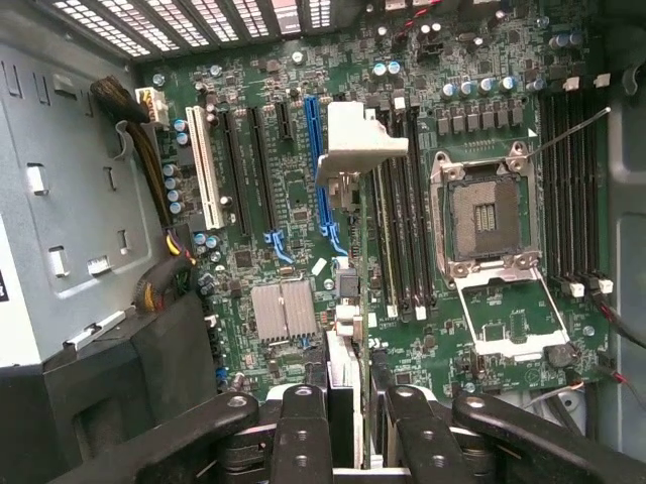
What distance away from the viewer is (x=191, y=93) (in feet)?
0.929

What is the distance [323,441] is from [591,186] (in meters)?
0.294

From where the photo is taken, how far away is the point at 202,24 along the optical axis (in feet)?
0.765

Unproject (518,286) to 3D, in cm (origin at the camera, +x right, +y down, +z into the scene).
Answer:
(15.0, 3.1, 30.2)

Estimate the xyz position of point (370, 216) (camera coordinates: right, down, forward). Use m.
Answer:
(0.036, -0.023, 0.293)

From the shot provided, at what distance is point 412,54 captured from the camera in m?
0.276

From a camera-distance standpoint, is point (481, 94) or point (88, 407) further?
point (481, 94)

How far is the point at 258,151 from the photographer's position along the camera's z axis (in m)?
0.281

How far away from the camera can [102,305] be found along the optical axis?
211 millimetres

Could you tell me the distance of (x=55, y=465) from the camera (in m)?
0.164

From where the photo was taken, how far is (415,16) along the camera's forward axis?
0.245 m

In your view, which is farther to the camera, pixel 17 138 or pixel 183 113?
pixel 183 113

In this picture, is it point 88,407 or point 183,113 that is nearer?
point 88,407

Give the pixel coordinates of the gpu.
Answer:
(346, 304)

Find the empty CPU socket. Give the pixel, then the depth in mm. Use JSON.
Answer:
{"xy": [485, 212], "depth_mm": 291}

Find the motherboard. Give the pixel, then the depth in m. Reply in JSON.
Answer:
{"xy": [272, 212], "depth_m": 0.285}

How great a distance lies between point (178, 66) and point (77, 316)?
0.186 metres

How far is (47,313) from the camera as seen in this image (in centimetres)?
17.1

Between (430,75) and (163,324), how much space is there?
0.241 m

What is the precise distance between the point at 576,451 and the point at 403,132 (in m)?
0.236
